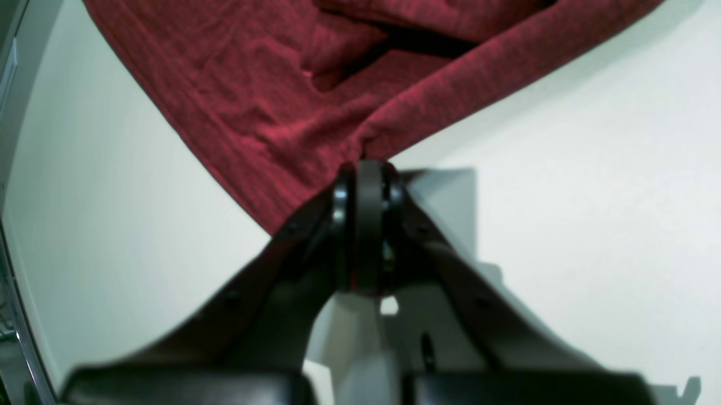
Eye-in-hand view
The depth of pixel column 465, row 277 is 6.8 cm.
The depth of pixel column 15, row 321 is 18.2 cm.
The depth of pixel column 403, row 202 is 9.6 cm.
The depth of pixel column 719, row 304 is 7.7 cm.
